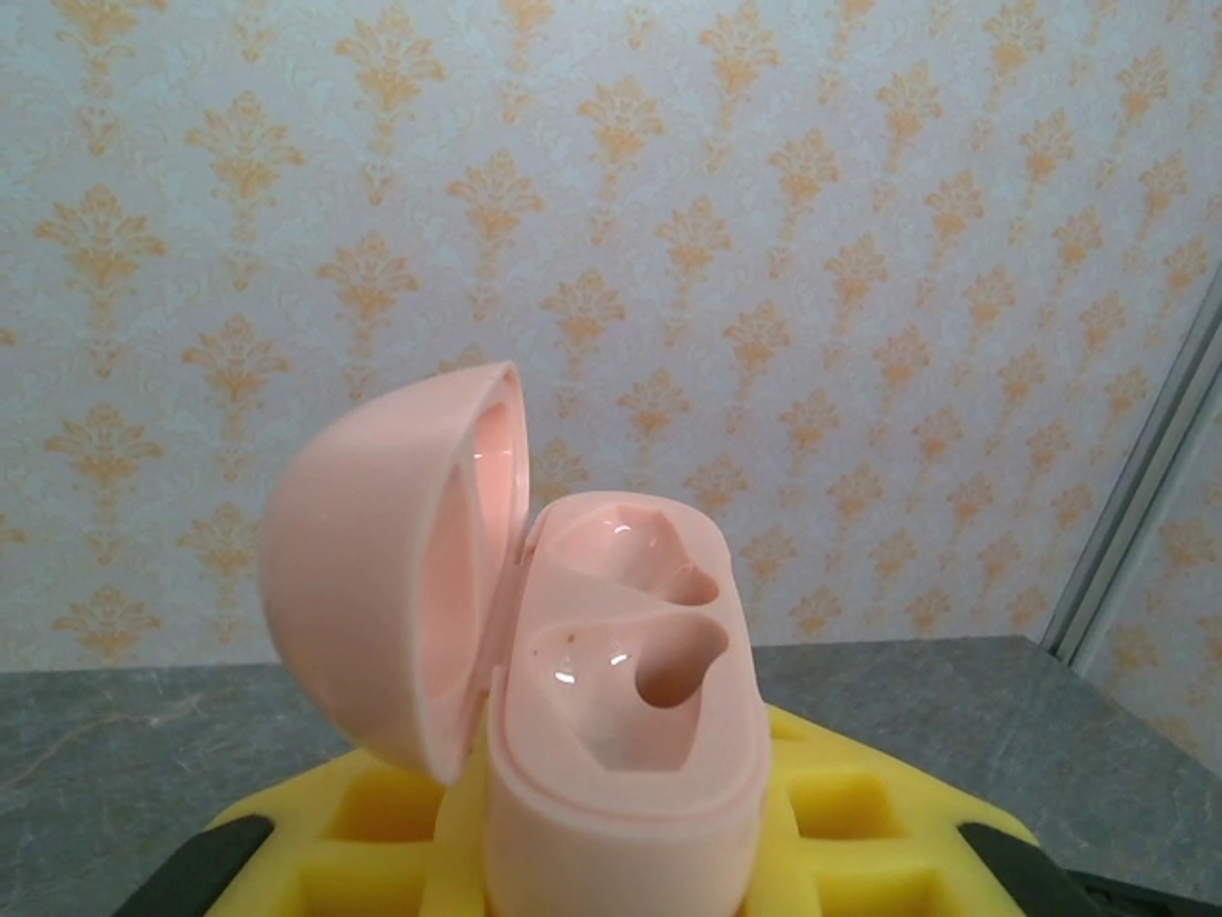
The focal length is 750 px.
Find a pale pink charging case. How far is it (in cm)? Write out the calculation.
Pixel: (413, 600)
Opposite edges: (346, 417), (746, 882)
Size in the image = √((746 − 346)² + (882 − 417)²) = 613 px
Physical size ≈ 4.7 cm
Distance = focal length × physical size / size in the image = 750 × 4.7 / 613 = 5.8 cm
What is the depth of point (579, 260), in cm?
50.5
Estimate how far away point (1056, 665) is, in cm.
78.3
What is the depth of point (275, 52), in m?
0.404
